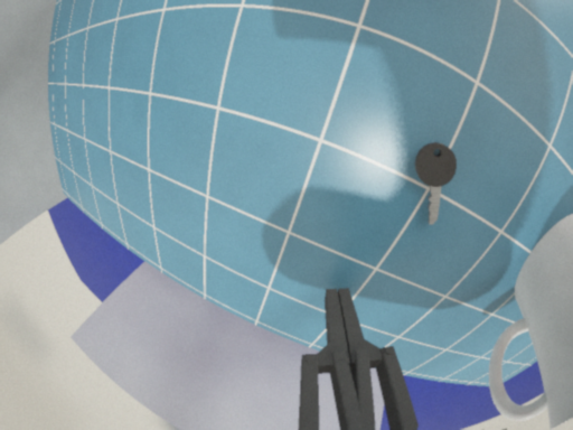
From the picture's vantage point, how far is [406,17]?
0.061m

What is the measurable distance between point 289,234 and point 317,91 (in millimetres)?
82

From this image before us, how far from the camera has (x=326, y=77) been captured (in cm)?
8.8

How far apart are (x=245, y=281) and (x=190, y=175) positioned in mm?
91

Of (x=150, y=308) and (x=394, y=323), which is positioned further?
(x=150, y=308)

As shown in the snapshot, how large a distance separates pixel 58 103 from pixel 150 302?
0.503 metres

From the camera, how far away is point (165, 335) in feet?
1.447

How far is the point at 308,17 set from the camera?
0.075 m

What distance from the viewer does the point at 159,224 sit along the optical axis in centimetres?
17.8

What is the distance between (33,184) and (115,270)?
2.484 metres

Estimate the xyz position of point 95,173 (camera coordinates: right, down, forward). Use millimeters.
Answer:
(-204, -45, 182)

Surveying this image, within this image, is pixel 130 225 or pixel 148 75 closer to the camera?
pixel 148 75

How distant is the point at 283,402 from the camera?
390 millimetres

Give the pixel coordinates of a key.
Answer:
(435, 173)

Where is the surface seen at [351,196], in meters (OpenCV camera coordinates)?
(0.033, -0.009, 0.112)

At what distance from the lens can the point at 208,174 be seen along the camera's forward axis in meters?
0.134

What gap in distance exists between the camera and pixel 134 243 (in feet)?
0.700

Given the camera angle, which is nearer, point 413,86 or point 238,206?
point 413,86
